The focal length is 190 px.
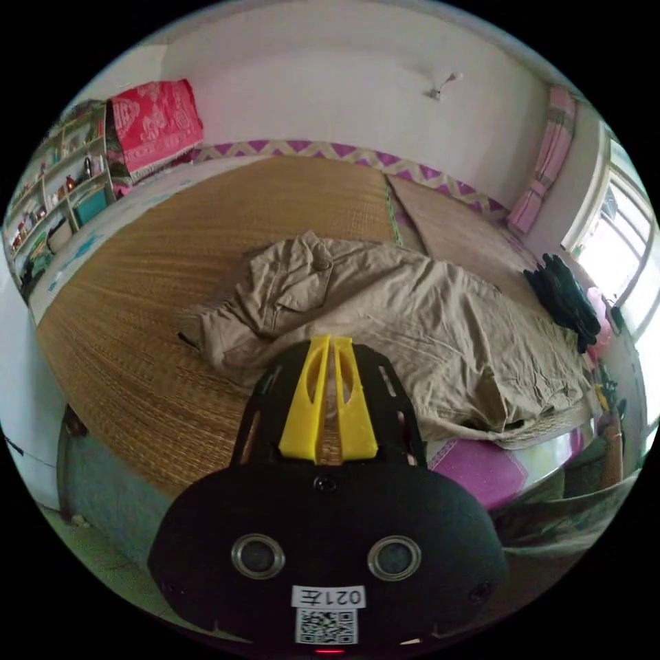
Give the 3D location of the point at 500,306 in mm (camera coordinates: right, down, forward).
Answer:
(431, -74, 387)

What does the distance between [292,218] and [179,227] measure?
33.4cm

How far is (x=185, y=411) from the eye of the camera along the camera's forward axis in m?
0.180

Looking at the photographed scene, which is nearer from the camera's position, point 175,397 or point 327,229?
point 175,397

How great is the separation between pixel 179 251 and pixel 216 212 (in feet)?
0.712

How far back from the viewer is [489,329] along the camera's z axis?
12.83 inches

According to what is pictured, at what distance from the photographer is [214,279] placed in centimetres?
29.7

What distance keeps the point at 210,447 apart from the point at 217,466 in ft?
0.072

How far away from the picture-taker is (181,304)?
25.7 cm

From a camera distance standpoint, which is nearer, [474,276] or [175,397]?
[175,397]

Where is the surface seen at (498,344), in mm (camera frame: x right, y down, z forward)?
(336, 19, 310)

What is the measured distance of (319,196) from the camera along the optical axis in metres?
0.598

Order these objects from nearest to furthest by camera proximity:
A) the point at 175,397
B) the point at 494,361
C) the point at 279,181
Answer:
the point at 175,397, the point at 494,361, the point at 279,181

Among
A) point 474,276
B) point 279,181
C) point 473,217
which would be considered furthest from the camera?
point 473,217

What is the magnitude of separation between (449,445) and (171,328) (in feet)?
1.429

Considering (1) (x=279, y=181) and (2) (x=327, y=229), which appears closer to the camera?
(2) (x=327, y=229)

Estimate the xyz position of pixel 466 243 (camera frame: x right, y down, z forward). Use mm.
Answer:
(553, -385, 640)

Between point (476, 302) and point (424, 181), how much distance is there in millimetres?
1921

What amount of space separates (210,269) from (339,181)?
33.69 inches

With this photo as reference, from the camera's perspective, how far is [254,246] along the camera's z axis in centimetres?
36.6

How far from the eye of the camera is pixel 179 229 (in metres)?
0.384

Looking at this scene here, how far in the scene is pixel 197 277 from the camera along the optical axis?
0.295 m

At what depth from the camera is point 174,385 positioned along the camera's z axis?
7.57 inches
